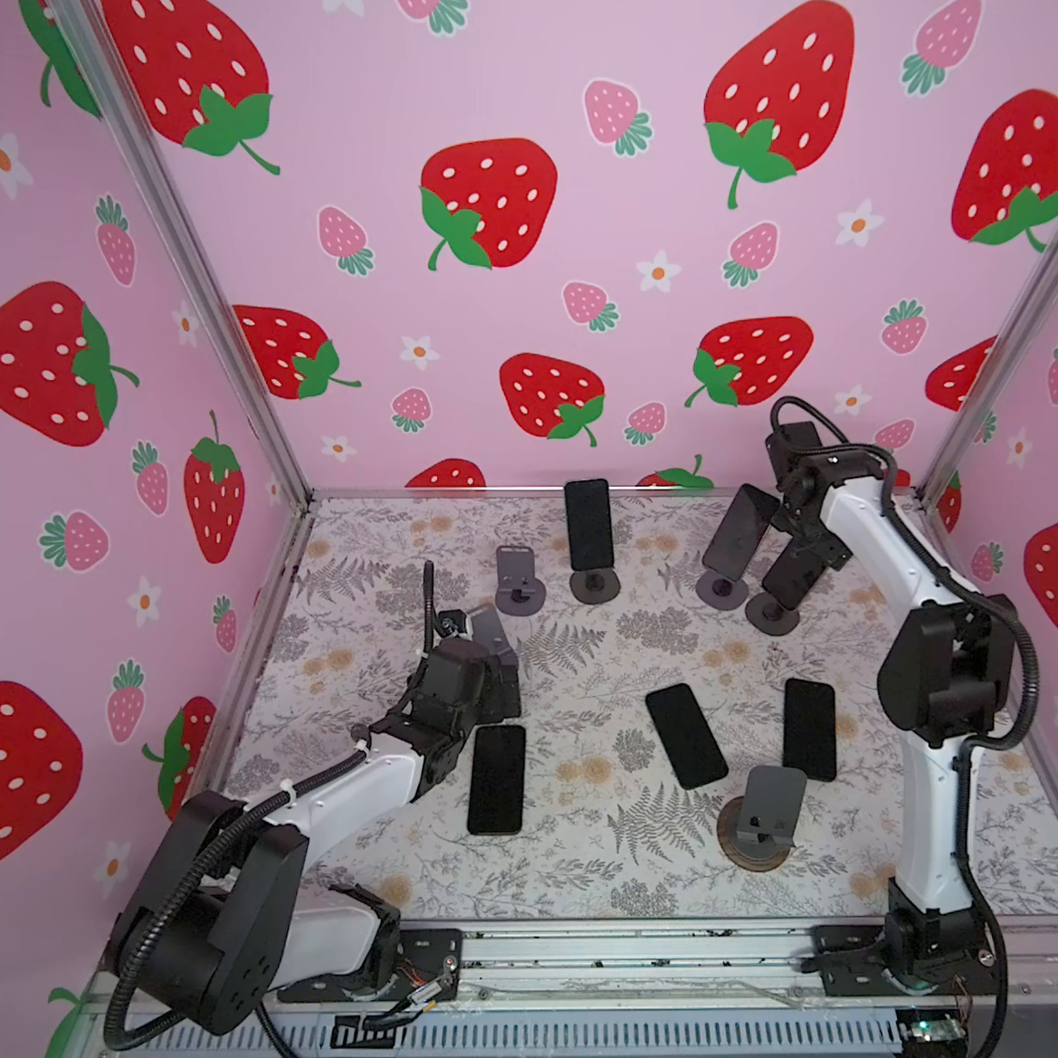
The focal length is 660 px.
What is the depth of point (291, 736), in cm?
93.4
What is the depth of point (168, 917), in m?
0.381
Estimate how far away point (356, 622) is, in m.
1.057
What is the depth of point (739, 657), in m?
1.020
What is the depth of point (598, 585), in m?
1.101
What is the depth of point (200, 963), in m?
0.420
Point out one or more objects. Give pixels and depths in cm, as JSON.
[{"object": "black smartphone front stand", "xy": [694, 756], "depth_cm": 90.7}, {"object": "grey stand", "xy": [714, 588], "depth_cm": 110.0}, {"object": "grey stand wooden base", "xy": [757, 830], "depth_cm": 79.4}, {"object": "grey phone stand", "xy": [486, 626], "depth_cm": 95.1}, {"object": "grey stand", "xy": [764, 611], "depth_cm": 107.0}, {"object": "dark grey stand", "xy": [593, 586], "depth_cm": 110.0}]
